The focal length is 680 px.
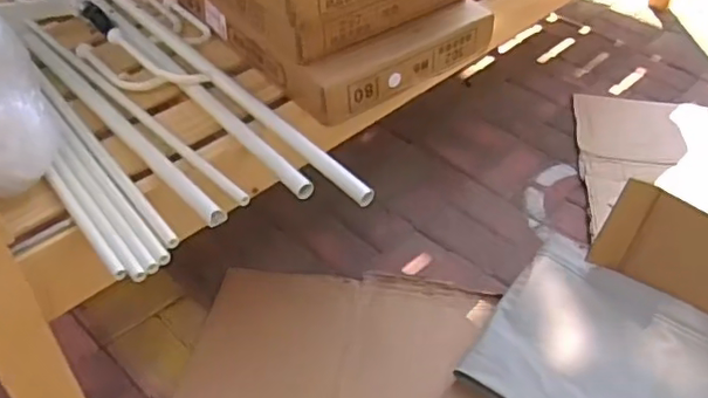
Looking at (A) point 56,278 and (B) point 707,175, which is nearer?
(A) point 56,278

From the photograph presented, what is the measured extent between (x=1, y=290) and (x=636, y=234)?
103.1cm

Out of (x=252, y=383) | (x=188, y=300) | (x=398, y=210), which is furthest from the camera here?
(x=398, y=210)

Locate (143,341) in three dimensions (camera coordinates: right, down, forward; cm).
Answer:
(-38.9, 26.3, 135.8)

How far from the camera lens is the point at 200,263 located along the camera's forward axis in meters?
1.438

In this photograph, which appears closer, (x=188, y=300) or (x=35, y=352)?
(x=35, y=352)

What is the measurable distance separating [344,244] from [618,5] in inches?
56.30

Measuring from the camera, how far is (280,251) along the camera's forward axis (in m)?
1.456

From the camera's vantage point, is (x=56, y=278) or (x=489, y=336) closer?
(x=56, y=278)

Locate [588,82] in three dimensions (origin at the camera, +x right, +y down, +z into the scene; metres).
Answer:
(0.685, -0.339, 1.901)

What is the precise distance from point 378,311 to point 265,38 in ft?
1.792

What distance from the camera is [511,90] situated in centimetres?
187.7

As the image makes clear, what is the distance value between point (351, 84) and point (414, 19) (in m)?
0.192

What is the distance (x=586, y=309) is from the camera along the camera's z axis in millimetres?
1228

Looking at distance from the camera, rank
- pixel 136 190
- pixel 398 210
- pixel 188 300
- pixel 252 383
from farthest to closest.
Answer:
pixel 398 210
pixel 188 300
pixel 252 383
pixel 136 190

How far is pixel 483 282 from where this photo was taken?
1365mm

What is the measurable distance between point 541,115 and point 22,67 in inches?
48.54

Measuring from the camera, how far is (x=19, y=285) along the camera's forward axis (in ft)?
2.968

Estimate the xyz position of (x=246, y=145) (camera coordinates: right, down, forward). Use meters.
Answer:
(-0.154, -0.080, 1.018)

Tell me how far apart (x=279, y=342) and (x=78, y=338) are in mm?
349

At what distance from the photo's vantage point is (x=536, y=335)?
3.907 feet

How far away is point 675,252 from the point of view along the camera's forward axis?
122.6 centimetres

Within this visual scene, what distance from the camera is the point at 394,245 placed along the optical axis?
58.44 inches
